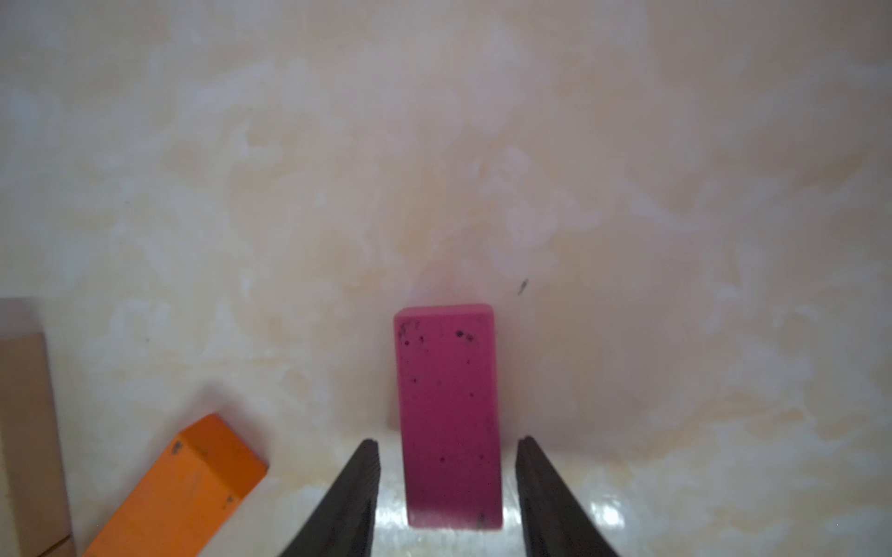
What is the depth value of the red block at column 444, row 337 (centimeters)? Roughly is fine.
About 9 centimeters.
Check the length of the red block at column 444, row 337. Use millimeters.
About 62 millimeters.
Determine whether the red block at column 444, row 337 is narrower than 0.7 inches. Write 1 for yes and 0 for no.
0
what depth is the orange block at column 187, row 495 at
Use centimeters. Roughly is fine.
About 10 centimeters.
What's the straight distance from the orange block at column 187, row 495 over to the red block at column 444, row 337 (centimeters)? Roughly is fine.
About 10 centimeters.
